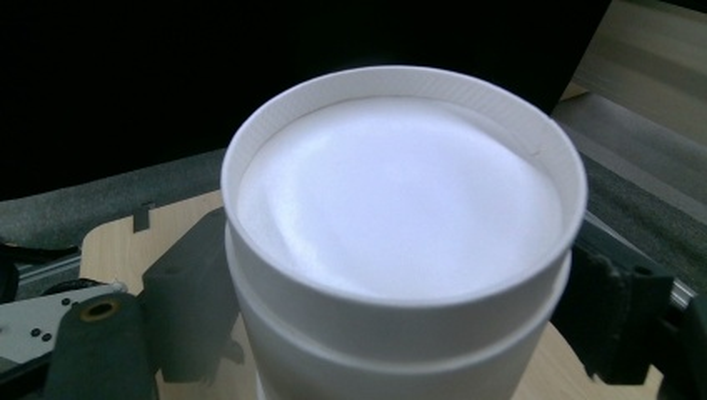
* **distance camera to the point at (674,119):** 127.0 centimetres
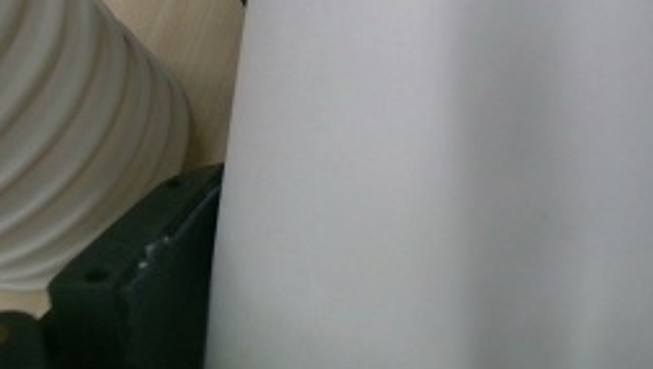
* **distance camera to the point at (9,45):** 12.9 centimetres
